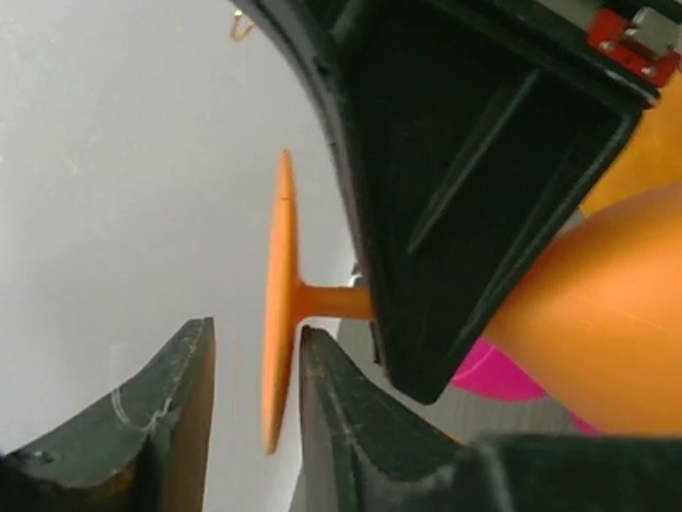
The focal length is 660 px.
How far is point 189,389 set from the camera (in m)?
0.101

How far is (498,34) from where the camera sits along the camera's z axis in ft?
0.447

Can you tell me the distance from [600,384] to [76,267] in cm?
65.3

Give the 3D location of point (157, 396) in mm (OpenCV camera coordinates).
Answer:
(-27, 21, 95)

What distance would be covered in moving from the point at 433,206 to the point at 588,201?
1.536ft

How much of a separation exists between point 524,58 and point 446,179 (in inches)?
1.17

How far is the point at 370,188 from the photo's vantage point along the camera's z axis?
0.150m

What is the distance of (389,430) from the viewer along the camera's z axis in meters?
0.087

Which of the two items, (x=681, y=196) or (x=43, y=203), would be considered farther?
(x=43, y=203)

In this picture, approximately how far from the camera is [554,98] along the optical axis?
0.147 meters

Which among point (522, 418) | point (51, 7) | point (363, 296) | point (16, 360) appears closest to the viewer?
point (363, 296)

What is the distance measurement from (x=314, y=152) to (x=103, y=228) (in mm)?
316

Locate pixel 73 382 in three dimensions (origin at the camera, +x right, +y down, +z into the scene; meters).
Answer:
(-0.291, 0.138, 0.690)

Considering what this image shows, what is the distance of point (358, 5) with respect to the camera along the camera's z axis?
13.8cm

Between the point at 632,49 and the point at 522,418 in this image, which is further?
the point at 522,418

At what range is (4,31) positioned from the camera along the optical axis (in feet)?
2.304

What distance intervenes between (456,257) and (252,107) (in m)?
0.755

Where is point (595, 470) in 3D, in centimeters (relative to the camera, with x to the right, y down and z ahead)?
(1.3, 1.1, 3.6)

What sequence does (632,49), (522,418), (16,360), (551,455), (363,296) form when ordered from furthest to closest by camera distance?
(16,360)
(522,418)
(363,296)
(632,49)
(551,455)

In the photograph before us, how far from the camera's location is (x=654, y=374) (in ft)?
0.509

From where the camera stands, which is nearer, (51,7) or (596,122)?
(596,122)

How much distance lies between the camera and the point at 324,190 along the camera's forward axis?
91.5 cm
